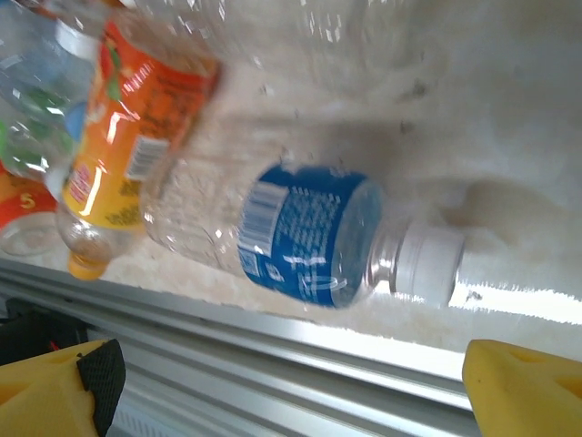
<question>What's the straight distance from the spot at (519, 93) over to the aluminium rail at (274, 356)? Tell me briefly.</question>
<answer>Somewhere around 20.8 cm.</answer>
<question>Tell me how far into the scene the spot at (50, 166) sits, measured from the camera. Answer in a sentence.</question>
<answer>The depth is 30.1 cm.</answer>
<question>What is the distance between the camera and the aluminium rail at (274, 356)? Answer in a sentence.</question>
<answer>It's roughly 24.9 cm from the lens.</answer>
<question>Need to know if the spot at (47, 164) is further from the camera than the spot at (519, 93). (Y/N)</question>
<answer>Y.</answer>
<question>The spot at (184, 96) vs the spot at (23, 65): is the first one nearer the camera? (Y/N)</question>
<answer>Y.</answer>
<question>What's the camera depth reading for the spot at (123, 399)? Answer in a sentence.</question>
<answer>That's 38.2 cm.</answer>
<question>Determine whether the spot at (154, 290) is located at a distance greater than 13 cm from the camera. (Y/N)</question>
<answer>Y.</answer>
